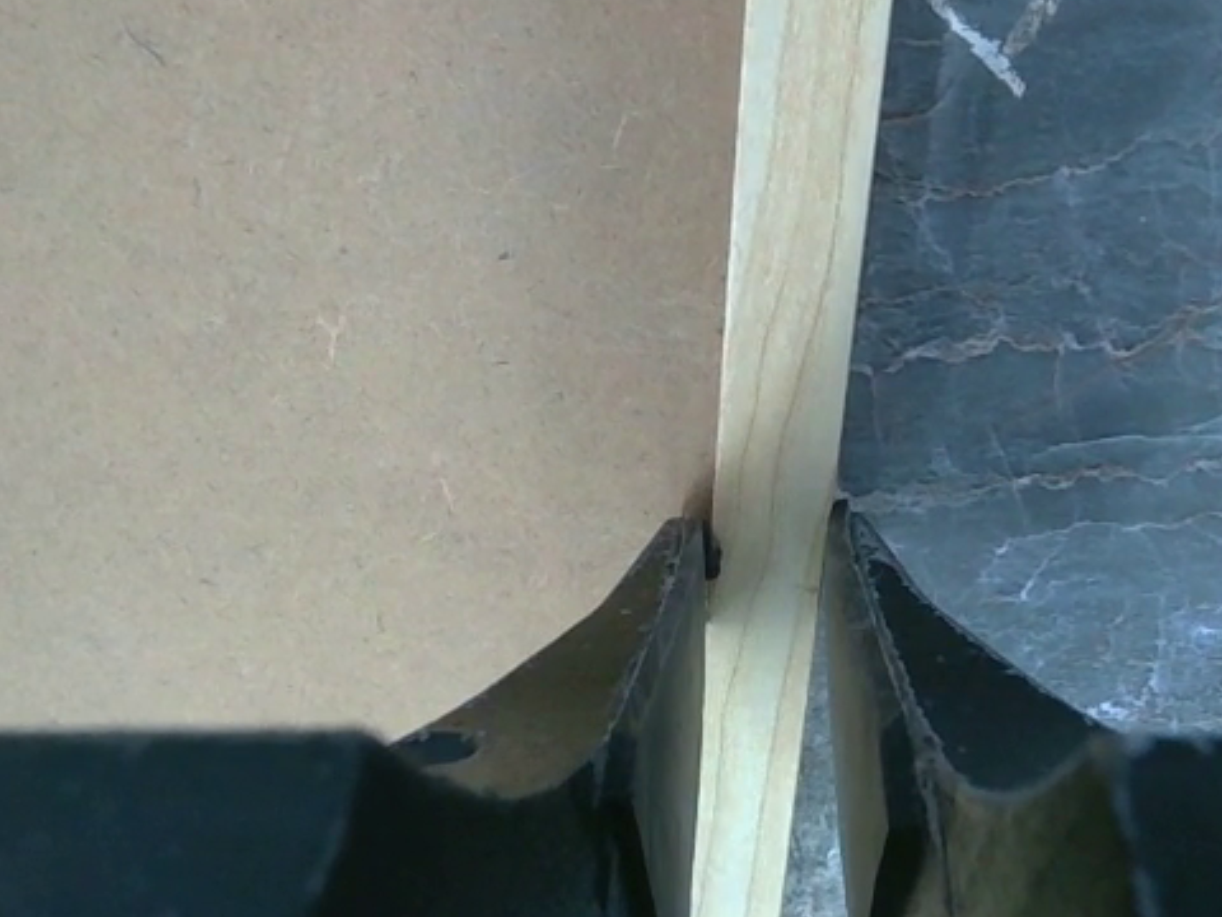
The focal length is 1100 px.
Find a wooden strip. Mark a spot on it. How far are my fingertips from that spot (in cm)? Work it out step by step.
Where the fingertips would meet: pixel (766, 536), depth ≈ 15.0 cm
Wooden strip: pixel (757, 724), depth ≈ 16.4 cm
Ahead = object depth - fingertip depth = 16.4 - 15.0 = 1.4 cm
Right of the fingertips ≈ -0.2 cm
Down from the fingertips ≈ 3.0 cm
Total distance = √(ahead² + right² + down²) = √(1.4² + (-0.2)² + 3.0²) = 3.3 cm
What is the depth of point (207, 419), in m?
0.155
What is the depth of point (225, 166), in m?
0.138
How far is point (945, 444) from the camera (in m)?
0.151
